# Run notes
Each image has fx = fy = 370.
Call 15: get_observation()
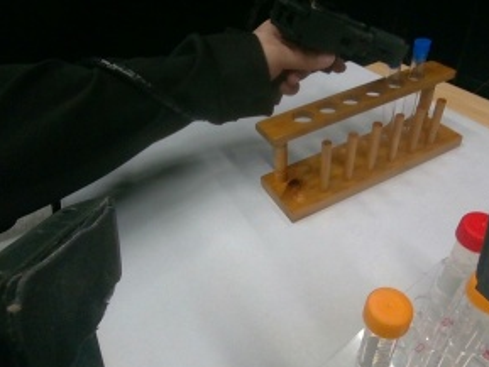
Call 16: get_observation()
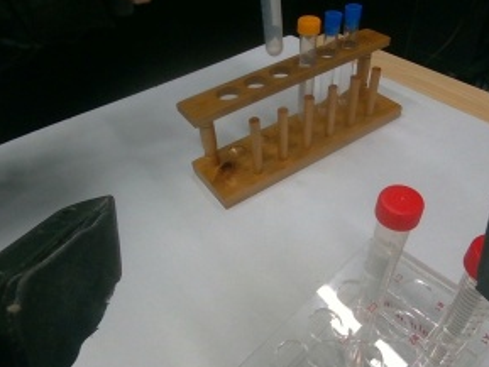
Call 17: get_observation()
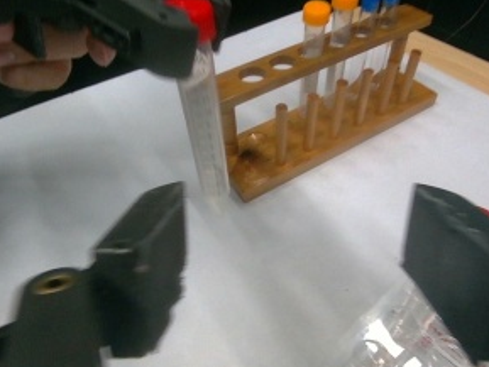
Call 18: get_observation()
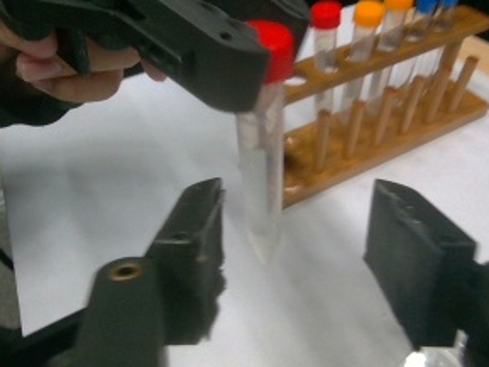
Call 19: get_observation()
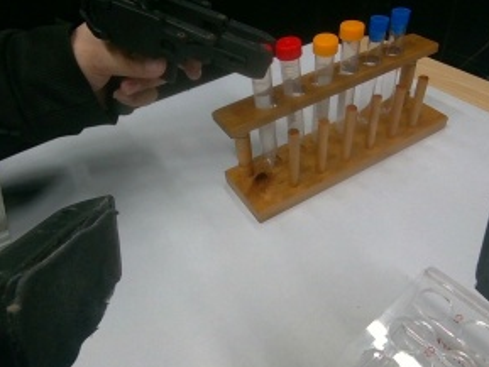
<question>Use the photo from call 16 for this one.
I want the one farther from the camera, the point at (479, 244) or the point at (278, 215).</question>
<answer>point at (278, 215)</answer>
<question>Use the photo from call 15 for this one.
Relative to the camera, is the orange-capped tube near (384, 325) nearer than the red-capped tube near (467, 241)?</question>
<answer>yes</answer>
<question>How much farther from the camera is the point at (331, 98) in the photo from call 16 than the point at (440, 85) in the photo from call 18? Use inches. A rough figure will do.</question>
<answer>2</answer>
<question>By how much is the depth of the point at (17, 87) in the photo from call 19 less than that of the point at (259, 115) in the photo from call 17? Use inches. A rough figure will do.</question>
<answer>4</answer>
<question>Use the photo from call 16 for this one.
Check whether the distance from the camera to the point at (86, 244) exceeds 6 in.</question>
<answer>no</answer>
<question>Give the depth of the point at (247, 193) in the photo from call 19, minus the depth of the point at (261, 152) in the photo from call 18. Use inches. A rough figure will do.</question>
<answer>8</answer>
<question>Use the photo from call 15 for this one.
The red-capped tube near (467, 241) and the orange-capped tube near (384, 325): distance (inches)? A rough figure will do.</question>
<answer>3</answer>
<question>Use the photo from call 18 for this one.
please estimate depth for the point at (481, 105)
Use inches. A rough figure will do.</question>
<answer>14</answer>
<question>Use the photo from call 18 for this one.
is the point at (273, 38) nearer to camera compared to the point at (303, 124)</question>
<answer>yes</answer>
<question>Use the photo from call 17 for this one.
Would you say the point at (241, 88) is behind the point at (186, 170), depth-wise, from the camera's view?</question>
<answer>no</answer>
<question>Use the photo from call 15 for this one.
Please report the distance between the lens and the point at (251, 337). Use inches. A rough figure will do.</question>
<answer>11</answer>
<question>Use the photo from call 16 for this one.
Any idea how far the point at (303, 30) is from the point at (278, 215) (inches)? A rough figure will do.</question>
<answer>7</answer>
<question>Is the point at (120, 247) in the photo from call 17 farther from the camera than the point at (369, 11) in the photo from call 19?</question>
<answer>no</answer>
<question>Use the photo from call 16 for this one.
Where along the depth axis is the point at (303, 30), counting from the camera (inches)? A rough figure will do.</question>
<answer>13</answer>
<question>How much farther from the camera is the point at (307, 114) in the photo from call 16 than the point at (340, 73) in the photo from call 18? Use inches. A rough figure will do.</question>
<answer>3</answer>
